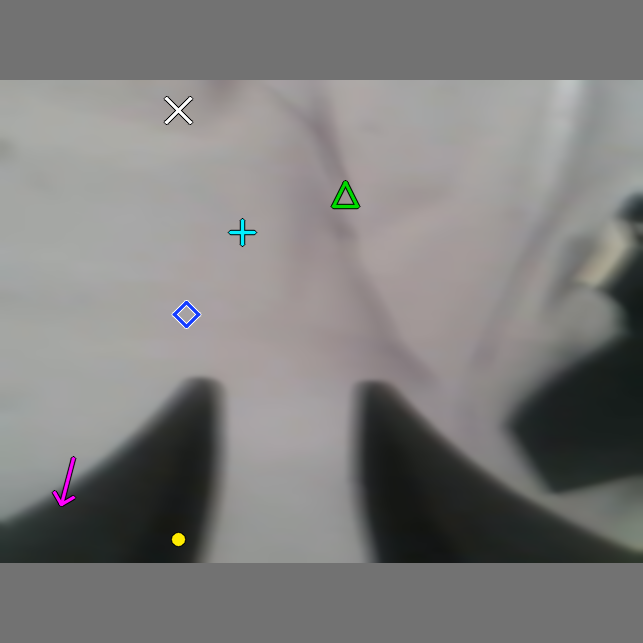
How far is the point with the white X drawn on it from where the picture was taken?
Around 19.8 cm.
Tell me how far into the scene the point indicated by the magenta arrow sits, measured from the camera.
Close to 7.0 cm.
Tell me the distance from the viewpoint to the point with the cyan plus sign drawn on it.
Around 20.2 cm.
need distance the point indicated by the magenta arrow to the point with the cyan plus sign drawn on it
Looks like 14.2 cm.
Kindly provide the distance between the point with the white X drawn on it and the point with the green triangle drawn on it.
roughly 6.6 cm
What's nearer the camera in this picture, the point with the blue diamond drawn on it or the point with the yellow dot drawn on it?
The point with the yellow dot drawn on it is closest.
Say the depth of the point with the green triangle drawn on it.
Approximately 22.1 cm.
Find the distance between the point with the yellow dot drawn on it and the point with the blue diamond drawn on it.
That's roughly 11.4 cm.
